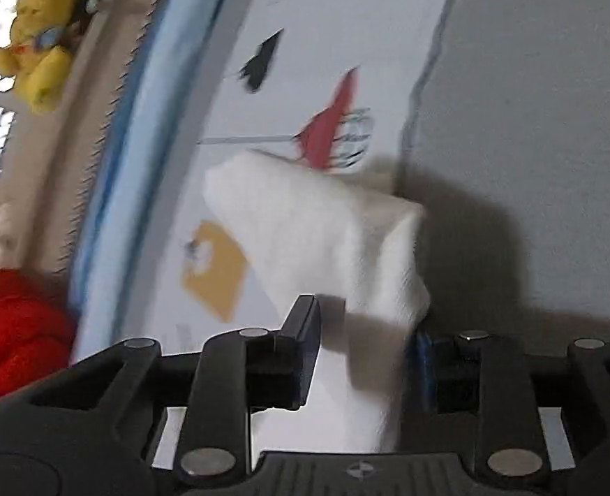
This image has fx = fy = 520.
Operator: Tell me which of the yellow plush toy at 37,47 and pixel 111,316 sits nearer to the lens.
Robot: Pixel 111,316
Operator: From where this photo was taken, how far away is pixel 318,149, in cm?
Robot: 27.0 cm
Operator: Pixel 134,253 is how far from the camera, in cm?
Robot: 59.4 cm
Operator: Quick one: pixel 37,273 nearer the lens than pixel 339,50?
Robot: No
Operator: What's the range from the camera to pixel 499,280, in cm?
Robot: 14.9 cm
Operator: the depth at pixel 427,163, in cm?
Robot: 19.2 cm
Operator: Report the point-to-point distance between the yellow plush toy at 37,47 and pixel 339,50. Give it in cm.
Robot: 120.5 cm
